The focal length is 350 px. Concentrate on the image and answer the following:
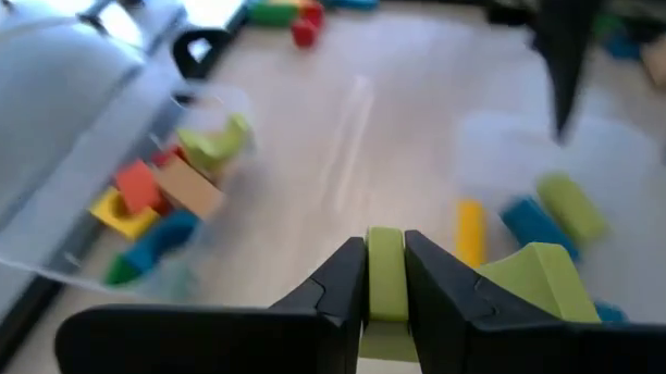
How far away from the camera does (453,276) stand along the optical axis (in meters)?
0.07

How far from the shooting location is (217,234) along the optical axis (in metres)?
0.33

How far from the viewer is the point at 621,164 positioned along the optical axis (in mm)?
331

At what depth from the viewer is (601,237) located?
0.29 meters

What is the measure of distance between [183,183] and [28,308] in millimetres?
163

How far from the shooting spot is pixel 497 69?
1.389 ft

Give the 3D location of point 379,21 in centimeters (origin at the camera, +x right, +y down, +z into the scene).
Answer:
(6.6, -23.7, 50.2)

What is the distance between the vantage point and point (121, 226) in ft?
0.99

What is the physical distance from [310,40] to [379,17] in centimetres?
11.2

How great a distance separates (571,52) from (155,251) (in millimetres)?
316

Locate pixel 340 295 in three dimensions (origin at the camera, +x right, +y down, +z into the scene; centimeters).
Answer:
(0.1, 2.0, 6.5)

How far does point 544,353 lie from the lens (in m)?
0.04

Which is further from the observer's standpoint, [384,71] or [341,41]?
[341,41]

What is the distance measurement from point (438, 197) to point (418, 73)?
18.1 cm

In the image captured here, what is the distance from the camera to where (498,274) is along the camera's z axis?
105 mm

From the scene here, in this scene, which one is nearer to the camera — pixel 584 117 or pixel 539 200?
pixel 539 200

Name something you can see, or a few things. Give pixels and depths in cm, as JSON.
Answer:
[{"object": "small yellow-green toy block", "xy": [385, 271], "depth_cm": 9.0}]

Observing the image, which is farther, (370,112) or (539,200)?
(370,112)
